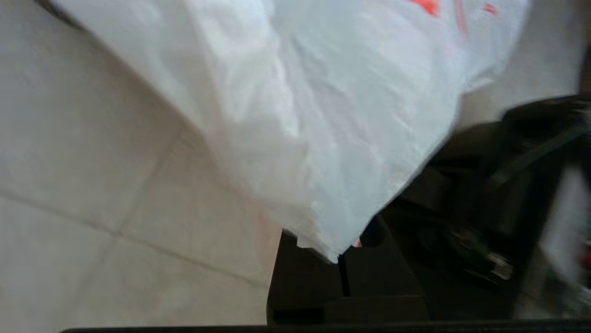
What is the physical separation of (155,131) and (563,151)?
403 millimetres

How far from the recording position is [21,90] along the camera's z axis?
25.1 centimetres

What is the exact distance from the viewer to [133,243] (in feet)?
0.998

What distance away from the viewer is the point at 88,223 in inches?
11.11

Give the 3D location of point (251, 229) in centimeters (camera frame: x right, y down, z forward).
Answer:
(-5.6, 7.6, 37.9)

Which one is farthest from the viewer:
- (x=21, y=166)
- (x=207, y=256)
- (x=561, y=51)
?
(x=561, y=51)

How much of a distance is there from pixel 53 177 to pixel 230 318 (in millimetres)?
256

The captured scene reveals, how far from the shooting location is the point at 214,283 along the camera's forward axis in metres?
0.356

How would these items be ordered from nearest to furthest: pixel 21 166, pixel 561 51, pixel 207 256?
1. pixel 21 166
2. pixel 207 256
3. pixel 561 51

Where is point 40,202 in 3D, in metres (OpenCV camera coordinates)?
(-0.223, 0.029, 0.262)

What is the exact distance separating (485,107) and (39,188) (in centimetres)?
76.6

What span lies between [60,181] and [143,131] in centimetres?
8.4

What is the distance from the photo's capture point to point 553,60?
2.602 ft

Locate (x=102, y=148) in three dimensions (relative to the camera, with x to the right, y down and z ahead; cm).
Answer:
(-18.3, -2.0, 28.4)

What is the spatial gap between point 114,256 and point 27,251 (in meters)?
0.066

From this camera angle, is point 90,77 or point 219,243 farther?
point 219,243

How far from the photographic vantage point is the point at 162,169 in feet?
1.033

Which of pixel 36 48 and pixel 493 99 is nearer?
pixel 36 48

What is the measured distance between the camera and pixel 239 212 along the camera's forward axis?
368mm

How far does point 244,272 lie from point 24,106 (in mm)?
275

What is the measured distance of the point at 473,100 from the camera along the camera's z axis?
645 mm

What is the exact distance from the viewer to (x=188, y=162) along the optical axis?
32.9 cm

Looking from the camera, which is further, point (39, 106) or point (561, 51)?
point (561, 51)
